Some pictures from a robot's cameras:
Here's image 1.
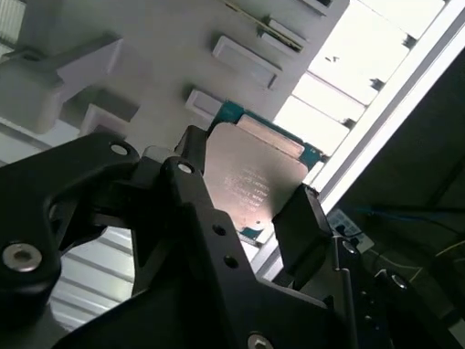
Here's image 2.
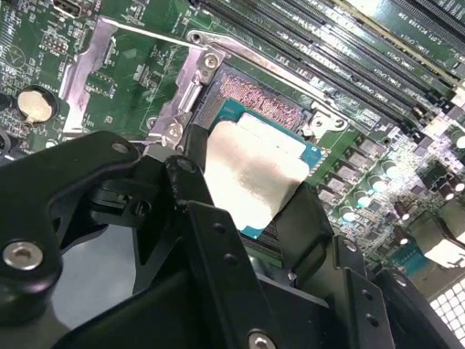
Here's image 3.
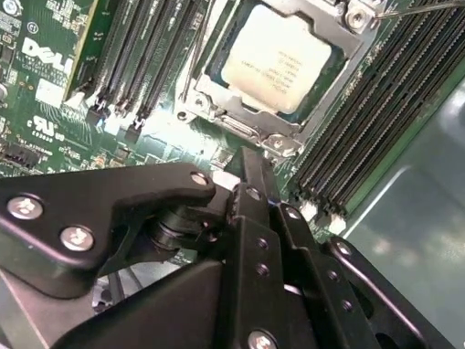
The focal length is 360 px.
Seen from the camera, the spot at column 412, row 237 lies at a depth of 7.0 inches.
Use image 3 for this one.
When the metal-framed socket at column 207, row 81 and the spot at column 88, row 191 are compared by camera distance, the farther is the metal-framed socket at column 207, row 81.
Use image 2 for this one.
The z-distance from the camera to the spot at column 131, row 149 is 4.2 inches.
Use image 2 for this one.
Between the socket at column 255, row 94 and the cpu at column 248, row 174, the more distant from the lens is the socket.
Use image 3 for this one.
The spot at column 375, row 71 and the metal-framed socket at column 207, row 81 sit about 3.4 inches from each other.
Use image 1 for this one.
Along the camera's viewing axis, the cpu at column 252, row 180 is 5.8 inches out.
